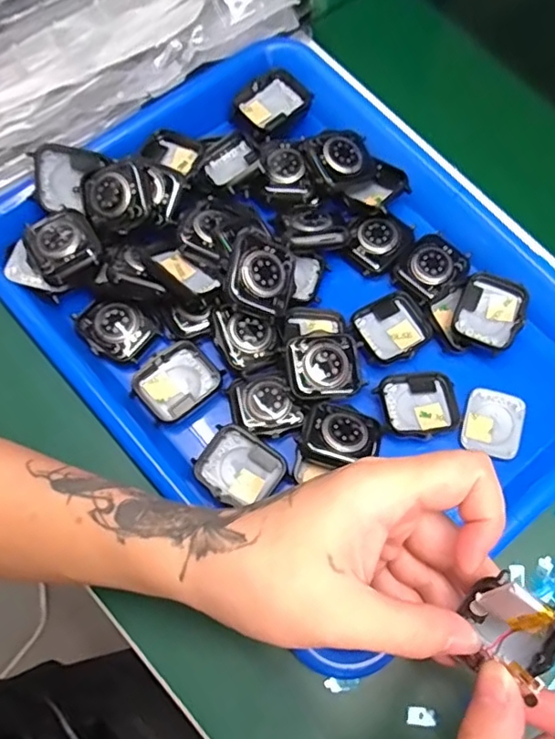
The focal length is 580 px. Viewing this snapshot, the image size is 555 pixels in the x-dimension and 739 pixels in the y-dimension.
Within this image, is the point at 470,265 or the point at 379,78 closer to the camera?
the point at 470,265

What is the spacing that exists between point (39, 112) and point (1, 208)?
0.187ft

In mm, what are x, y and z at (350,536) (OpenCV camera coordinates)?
(27, 61, 202)

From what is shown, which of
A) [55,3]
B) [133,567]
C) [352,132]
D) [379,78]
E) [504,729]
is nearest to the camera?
[504,729]

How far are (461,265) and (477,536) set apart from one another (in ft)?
0.665

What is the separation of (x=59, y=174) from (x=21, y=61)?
0.055 metres

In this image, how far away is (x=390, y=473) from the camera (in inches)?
8.09

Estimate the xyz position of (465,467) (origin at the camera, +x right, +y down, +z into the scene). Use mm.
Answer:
(69, 36, 202)

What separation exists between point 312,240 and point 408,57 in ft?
0.870

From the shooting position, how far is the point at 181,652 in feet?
0.925

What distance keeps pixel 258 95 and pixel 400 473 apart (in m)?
0.297

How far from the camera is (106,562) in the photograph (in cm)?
24.0

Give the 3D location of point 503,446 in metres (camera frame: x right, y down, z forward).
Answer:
(0.128, 0.044, 0.314)

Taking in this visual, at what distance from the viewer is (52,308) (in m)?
0.356

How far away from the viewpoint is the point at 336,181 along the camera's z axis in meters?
0.370

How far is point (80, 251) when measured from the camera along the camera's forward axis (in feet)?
1.124

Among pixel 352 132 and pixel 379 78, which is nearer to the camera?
pixel 352 132

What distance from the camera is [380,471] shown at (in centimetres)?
20.7

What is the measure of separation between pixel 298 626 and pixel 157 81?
32.6cm

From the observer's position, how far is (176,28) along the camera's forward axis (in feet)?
1.196

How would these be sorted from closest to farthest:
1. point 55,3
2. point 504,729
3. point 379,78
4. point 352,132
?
point 504,729 → point 55,3 → point 352,132 → point 379,78

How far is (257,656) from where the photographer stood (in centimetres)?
28.6
